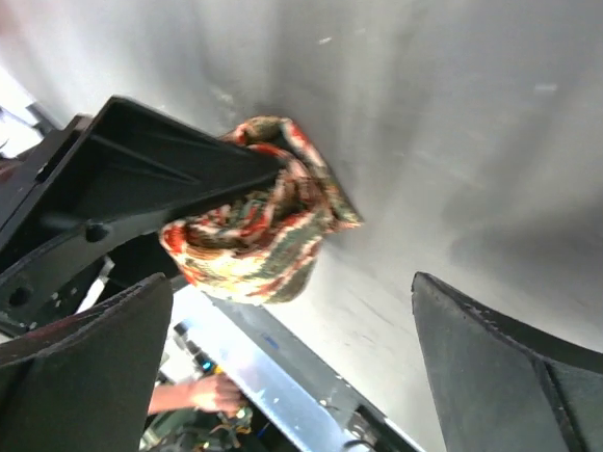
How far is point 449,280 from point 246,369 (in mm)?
545

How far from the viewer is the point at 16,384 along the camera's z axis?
0.215 feet

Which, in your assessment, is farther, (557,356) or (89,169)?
(89,169)

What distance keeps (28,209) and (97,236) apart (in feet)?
0.082

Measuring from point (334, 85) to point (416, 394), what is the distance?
19.9cm

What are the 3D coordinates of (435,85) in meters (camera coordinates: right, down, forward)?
(0.038, -0.039, 0.114)

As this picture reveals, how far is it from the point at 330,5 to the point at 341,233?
0.105m

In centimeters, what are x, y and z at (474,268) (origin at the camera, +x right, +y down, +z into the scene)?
(6.3, 1.6, 14.8)

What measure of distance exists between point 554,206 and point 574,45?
43mm

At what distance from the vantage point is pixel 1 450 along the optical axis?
0.064 m

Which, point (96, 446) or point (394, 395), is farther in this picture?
point (394, 395)

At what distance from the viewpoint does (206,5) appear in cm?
16.5

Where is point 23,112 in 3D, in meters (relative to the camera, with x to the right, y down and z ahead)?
(-0.423, -0.172, 0.614)

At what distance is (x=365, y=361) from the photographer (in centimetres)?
27.9

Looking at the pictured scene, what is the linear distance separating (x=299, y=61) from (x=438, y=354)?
0.360ft

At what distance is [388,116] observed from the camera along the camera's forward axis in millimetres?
133

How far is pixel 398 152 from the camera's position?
0.458 ft

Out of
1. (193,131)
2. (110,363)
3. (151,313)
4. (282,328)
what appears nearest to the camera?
(110,363)

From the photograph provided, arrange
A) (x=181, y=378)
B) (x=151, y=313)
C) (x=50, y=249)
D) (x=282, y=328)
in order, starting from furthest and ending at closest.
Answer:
(x=181, y=378)
(x=282, y=328)
(x=50, y=249)
(x=151, y=313)

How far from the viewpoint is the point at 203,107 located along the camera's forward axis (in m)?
0.221

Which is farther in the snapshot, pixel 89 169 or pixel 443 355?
pixel 89 169

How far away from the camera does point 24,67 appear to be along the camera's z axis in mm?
482

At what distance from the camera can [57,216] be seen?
15.2 cm
